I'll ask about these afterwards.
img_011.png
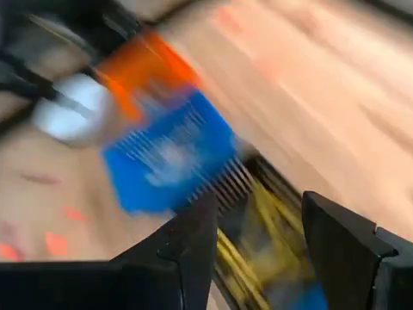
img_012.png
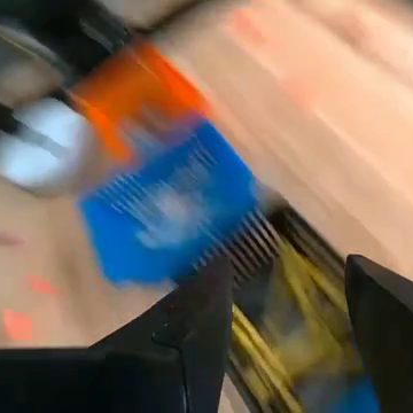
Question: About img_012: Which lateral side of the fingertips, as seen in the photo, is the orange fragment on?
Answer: Left.

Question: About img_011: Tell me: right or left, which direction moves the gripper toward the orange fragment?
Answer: Left.

